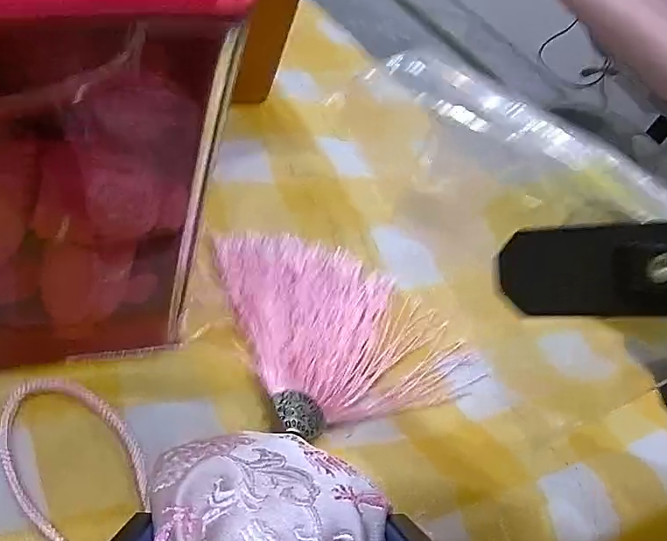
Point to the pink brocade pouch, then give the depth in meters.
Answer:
(266, 535), 0.122 meters

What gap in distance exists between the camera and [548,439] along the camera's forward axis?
0.213 meters

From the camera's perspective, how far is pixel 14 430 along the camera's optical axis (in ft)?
0.539

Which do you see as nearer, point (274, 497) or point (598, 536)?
point (274, 497)

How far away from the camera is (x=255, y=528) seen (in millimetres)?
123

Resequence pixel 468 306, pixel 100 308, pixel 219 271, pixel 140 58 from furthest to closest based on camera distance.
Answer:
pixel 468 306 > pixel 219 271 > pixel 100 308 > pixel 140 58

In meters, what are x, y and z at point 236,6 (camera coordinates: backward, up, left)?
(-0.124, 0.054, 0.018)

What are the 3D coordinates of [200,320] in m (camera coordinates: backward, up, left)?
(-0.210, -0.016, 0.043)

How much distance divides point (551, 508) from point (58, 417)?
15.4 centimetres

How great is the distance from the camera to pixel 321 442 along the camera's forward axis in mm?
193

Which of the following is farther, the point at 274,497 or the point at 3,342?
the point at 3,342

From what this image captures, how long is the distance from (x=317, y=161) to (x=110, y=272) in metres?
0.140

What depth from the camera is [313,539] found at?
123 millimetres

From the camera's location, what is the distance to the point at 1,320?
162 millimetres

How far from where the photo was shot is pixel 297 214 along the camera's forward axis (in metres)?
0.260

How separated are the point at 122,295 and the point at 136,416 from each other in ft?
0.117

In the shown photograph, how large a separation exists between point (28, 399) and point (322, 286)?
10.9 centimetres

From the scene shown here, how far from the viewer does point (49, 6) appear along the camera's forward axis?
107mm
